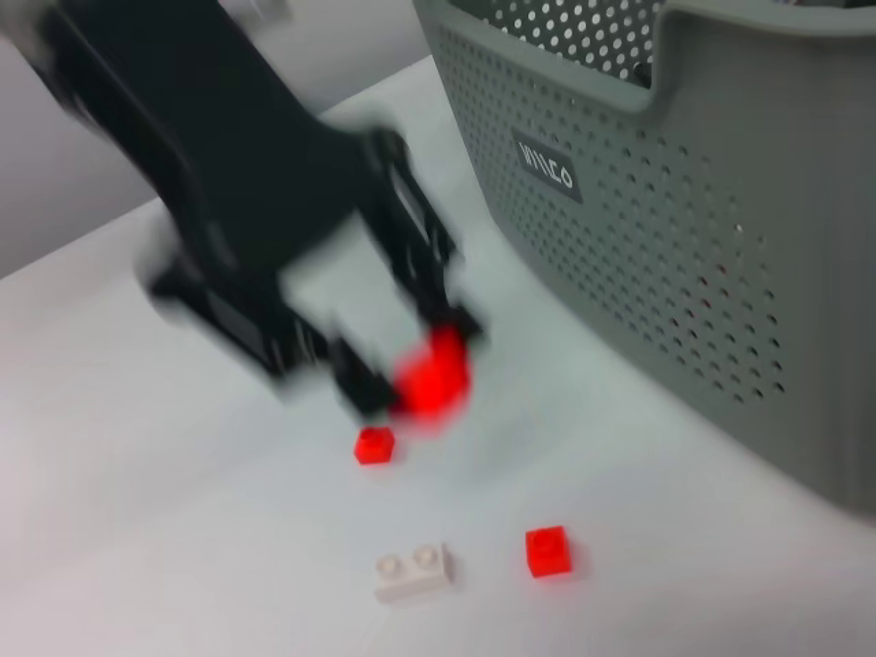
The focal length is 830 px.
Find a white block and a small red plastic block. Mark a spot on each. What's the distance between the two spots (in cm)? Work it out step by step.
White block: pixel (403, 578), depth: about 33.9 cm
Small red plastic block: pixel (549, 557), depth: about 31.9 cm
Offset across the image: about 5.9 cm
Depth offset = 33.9 - 31.9 = 2.0 cm
Distance = sqrt(offset across the image^2 + depth offset^2) = sqrt(5.9^2 + 2.0^2) = 6.2 cm
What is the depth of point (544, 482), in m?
0.36
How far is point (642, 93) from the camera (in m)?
0.25
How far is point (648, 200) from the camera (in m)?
0.28
